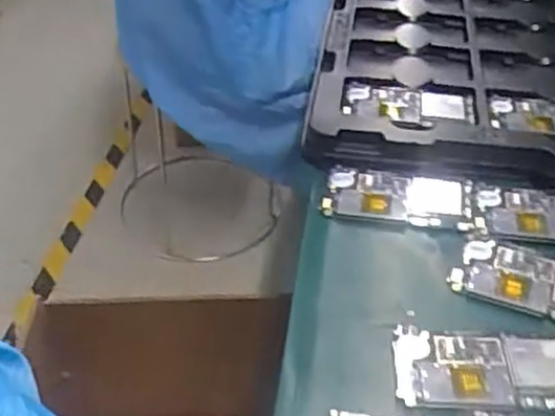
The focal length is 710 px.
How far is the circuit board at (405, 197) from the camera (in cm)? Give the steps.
Opposite edges: (325, 190), (471, 207)
Real size ≈ 12.5 cm
Size in the image = √((471 - 325)² + (207 - 190)²) = 147 px
Distance = focal length × real size / size in the image = 710 × 12.5 / 147 = 60.4 cm
